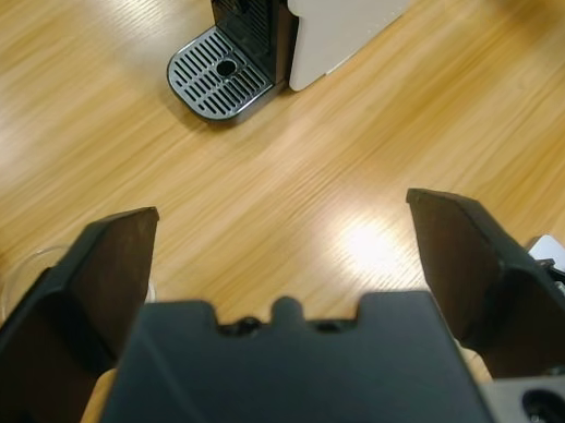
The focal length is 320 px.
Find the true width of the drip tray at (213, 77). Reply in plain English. 82 mm wide.
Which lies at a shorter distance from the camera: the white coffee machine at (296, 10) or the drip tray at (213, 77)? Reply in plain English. The white coffee machine.
